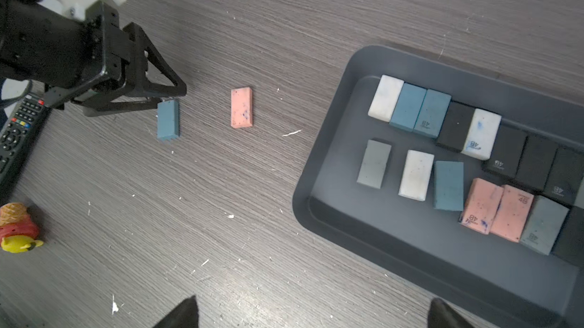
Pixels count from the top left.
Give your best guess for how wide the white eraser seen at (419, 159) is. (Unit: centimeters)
approximately 2.5 cm
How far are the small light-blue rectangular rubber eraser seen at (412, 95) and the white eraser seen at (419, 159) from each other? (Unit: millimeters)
approximately 65 mm
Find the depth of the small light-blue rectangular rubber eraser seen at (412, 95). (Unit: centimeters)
approximately 24.9 cm
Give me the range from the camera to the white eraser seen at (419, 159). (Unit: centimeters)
approximately 23.8 cm
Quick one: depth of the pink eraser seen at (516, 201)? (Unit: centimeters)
approximately 21.8 cm
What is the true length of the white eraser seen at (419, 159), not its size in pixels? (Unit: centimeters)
approximately 4.5 cm
